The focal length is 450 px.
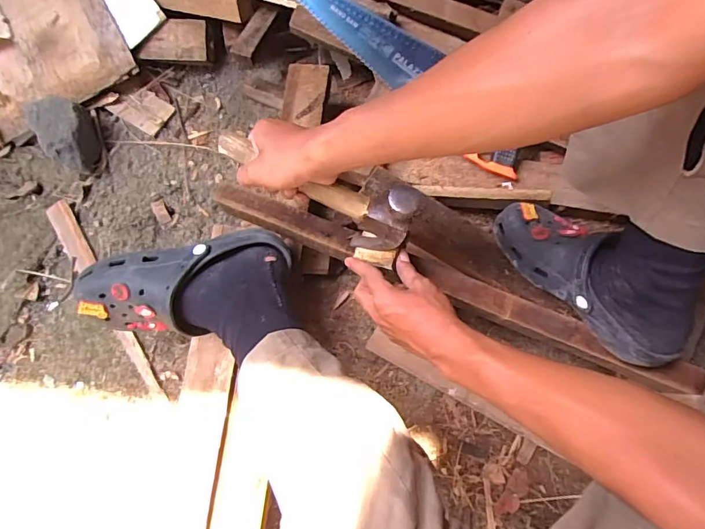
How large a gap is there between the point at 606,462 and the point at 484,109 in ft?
0.808

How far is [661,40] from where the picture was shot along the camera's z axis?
236 millimetres

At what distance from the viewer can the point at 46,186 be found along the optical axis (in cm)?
73.5

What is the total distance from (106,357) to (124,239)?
18.1 centimetres

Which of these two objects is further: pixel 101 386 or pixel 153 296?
pixel 101 386

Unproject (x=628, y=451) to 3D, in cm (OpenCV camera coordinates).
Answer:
(17.3, 11.7, 28.0)

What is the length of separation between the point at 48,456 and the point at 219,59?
2.160 feet

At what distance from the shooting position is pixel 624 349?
492mm

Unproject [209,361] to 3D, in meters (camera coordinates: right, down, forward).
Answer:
(-0.186, 0.126, 0.577)

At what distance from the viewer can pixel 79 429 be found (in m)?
0.623

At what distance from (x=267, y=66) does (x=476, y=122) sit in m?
0.560

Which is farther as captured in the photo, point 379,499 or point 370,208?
point 370,208

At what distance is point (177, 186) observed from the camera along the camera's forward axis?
722 mm

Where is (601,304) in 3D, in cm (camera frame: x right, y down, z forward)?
(27.6, 4.4, 49.5)

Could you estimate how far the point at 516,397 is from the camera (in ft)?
1.177

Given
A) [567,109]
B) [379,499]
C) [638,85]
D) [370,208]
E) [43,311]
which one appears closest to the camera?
[638,85]

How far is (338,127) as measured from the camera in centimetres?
38.1

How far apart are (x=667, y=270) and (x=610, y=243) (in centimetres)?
7.8

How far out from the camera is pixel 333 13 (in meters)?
0.638

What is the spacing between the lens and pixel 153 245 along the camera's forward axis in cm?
69.9

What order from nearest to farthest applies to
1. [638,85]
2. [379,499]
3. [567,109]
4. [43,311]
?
[638,85]
[567,109]
[379,499]
[43,311]

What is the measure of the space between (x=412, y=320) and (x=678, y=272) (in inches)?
10.09

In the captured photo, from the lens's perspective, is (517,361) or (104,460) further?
(104,460)
